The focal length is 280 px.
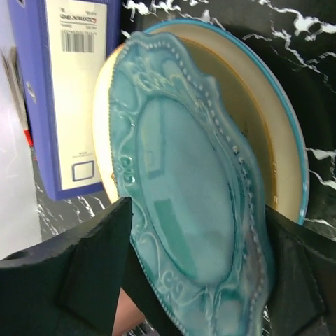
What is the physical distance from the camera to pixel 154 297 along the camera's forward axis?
9.66 inches

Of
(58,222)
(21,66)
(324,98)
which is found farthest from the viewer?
(58,222)

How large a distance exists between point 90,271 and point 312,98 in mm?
143

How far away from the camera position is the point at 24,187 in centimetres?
64.4

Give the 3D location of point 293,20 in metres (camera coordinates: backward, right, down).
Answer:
(-0.146, 0.070, -0.082)

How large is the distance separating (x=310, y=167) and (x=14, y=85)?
1.191 ft

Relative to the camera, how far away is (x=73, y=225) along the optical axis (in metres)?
0.53

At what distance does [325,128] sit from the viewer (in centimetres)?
14.9

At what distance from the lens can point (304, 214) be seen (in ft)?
0.52

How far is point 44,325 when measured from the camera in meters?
0.07

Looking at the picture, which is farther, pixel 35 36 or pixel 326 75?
pixel 35 36

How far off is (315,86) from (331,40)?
2.4 centimetres

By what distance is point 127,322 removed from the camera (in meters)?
0.28

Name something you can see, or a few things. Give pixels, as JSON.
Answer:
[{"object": "teal plate", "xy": [190, 210]}]

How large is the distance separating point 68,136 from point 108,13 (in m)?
0.12

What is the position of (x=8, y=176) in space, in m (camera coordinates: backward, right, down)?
(-0.603, -0.335, 0.019)

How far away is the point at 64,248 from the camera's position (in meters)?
0.09

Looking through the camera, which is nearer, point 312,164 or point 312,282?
point 312,282
